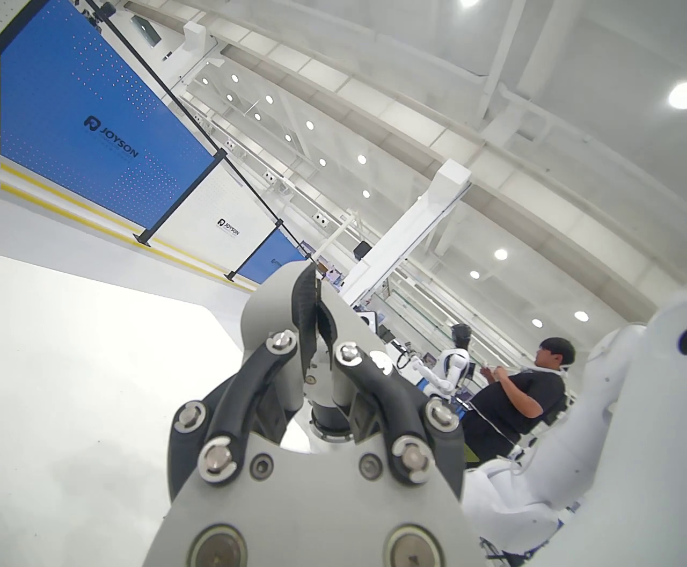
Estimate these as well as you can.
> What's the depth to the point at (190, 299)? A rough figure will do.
Around 2.3 meters.
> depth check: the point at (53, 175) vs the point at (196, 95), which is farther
The point at (196, 95).
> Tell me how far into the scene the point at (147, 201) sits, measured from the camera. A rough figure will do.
Around 2.2 meters.
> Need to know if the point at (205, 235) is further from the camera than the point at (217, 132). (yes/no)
No.
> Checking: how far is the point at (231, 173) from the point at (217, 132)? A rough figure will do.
Around 6.1 meters.
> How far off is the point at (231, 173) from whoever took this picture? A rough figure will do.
Around 2.6 meters.
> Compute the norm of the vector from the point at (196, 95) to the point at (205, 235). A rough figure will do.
Around 7.4 meters.
